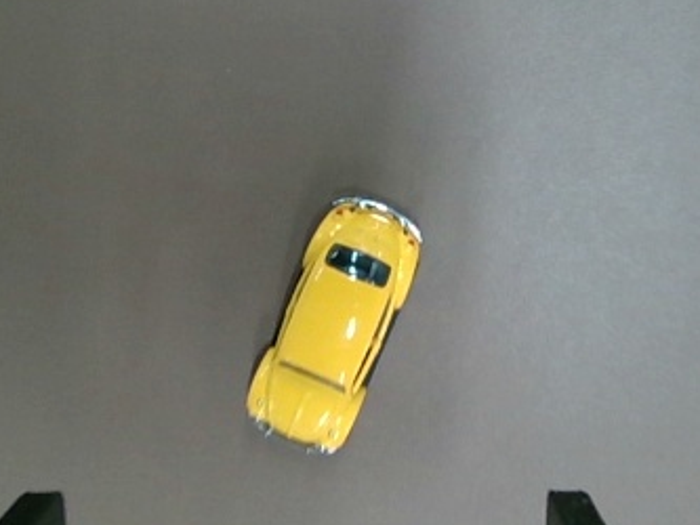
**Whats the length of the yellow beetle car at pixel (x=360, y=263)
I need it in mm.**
105

